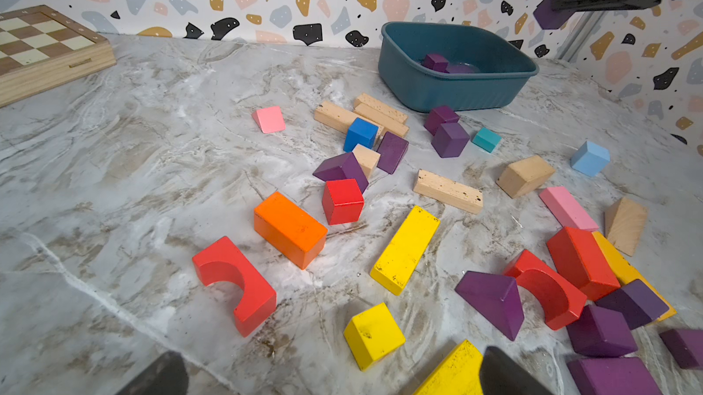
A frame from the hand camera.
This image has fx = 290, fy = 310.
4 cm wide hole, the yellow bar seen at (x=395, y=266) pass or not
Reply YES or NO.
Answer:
YES
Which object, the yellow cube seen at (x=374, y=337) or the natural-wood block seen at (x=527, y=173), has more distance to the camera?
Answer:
natural-wood block
